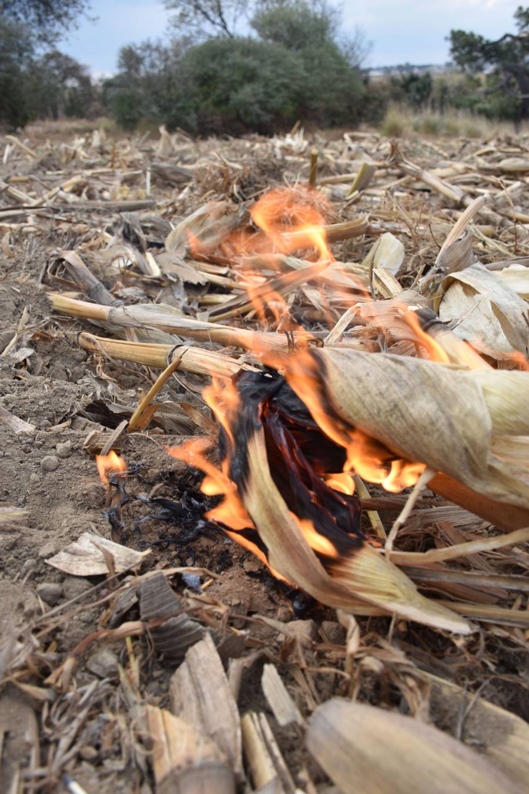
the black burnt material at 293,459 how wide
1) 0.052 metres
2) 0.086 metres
1
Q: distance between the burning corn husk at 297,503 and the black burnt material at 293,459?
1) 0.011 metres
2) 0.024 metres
2
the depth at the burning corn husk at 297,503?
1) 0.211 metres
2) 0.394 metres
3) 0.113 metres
2
